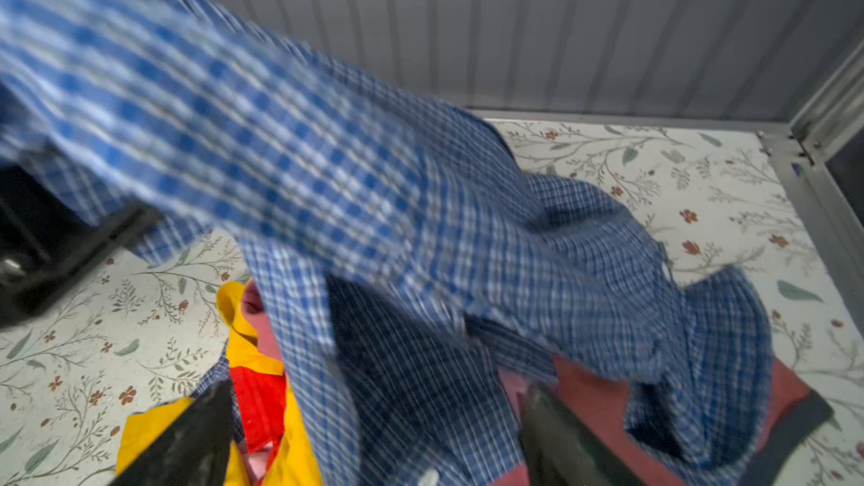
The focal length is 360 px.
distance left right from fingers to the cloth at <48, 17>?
Left by 0.056 m.
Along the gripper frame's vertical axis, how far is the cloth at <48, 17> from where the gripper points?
Up by 0.085 m.
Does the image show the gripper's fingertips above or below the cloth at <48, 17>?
Below.
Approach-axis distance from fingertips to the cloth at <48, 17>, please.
0.007 m.
